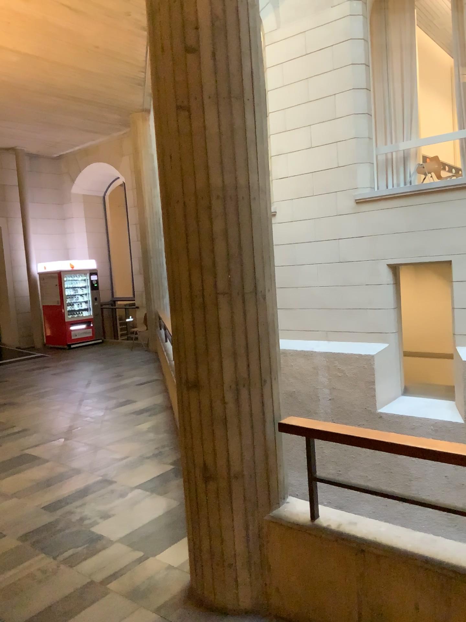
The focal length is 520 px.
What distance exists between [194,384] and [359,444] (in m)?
0.79

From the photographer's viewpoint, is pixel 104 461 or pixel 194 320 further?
pixel 104 461

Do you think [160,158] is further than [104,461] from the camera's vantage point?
No

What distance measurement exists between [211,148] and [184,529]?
1.89m

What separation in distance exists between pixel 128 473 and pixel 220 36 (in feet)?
10.8

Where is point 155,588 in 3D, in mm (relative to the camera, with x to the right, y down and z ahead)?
(-396, 1466, 2670)

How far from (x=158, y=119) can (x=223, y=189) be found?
18.6 inches

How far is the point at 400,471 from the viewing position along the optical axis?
6.87 feet

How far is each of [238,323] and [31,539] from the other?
2112 millimetres

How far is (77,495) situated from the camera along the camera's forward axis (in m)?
3.86

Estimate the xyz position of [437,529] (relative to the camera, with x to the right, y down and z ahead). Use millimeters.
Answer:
(820, 901, 2066)

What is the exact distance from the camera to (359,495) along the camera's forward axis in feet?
7.41

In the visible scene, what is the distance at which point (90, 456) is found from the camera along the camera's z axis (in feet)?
15.1

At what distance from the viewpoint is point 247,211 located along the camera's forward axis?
2.34 m

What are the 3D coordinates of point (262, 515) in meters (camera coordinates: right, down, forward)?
(0.15, 1.01, 2.48)

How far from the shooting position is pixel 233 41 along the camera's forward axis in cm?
229

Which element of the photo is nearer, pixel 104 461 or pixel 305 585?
pixel 305 585

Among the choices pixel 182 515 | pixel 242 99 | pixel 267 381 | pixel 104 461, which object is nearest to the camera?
pixel 242 99

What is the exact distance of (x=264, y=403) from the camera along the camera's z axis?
2.46 meters

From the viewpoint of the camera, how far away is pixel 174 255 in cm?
240

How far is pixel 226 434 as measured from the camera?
7.84 ft

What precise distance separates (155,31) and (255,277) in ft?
3.93

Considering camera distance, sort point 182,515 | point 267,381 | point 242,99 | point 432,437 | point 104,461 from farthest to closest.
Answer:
point 104,461, point 182,515, point 267,381, point 242,99, point 432,437
